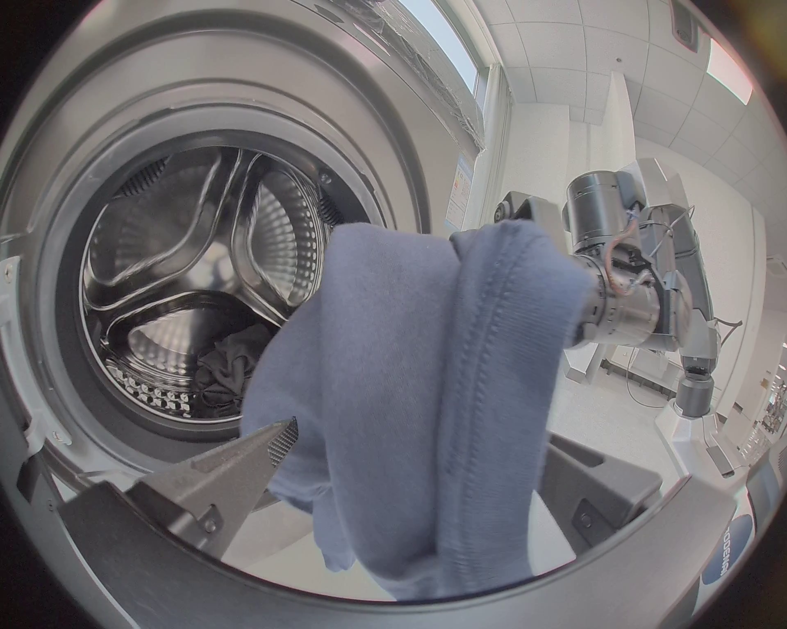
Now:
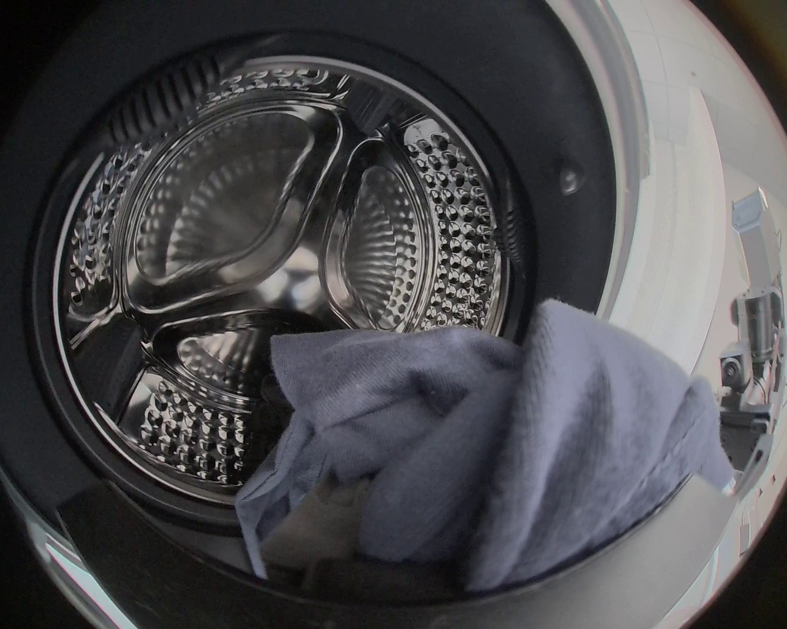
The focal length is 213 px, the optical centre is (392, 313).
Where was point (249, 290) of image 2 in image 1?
[179, 278]
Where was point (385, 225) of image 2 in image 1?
[281, 215]
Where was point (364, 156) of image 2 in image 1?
[260, 165]
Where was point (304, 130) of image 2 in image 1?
[215, 151]
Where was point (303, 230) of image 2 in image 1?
[216, 228]
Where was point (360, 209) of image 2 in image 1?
[259, 206]
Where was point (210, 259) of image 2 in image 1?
[146, 258]
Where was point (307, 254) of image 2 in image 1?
[220, 247]
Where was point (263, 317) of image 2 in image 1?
[192, 299]
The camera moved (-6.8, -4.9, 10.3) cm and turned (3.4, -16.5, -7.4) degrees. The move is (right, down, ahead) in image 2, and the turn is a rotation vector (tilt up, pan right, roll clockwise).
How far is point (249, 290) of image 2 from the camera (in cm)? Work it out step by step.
In image 1: (179, 278)
Lens distortion: too large to triangulate
Depth by eye: about 24.7 cm
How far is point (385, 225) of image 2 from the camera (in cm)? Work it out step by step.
In image 1: (281, 215)
Lens distortion: too large to triangulate
Depth by eye: about 34.0 cm
